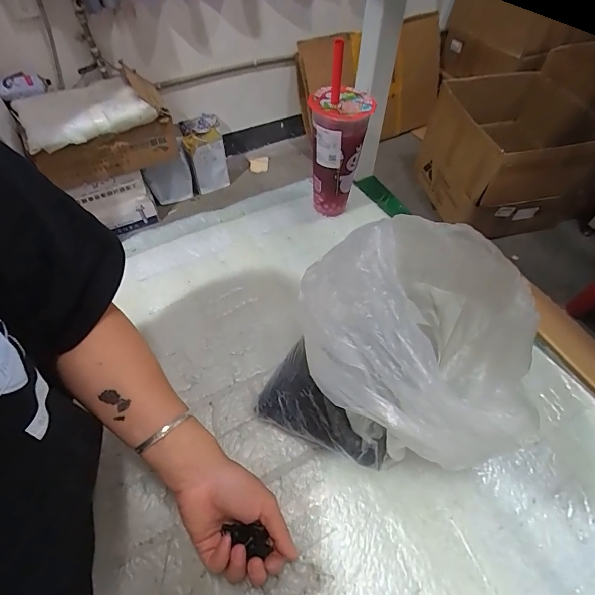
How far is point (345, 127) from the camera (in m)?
0.504
